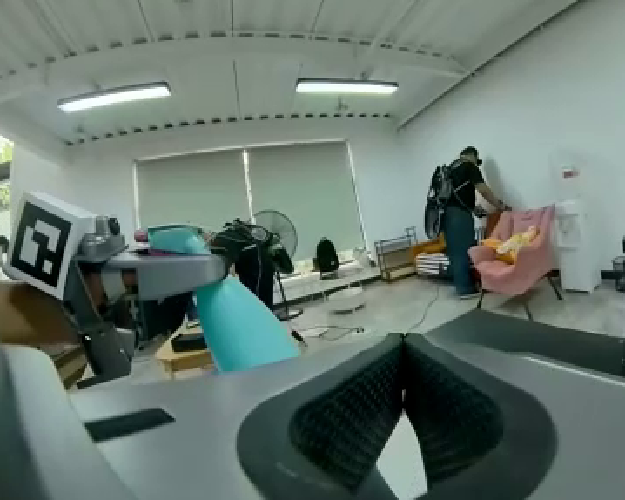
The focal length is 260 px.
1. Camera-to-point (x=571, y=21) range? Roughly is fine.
roughly 3 ft
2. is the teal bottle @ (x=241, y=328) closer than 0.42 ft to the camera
no
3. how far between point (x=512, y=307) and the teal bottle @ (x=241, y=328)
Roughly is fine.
roughly 8 ft
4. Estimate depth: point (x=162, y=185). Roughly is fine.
roughly 13 ft
